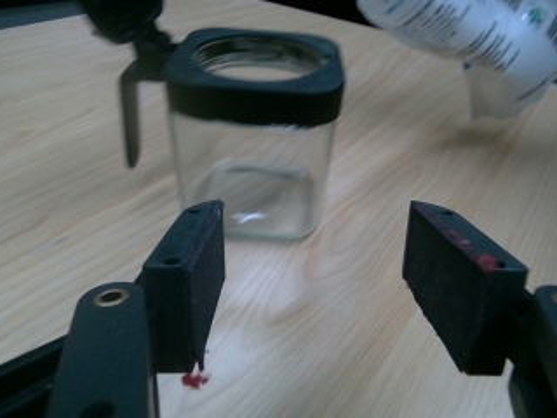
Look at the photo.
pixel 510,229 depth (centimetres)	21.2
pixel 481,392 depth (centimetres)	14.1
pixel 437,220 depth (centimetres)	8.8
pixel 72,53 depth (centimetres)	37.4
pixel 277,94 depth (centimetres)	13.9
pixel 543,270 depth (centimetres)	18.9
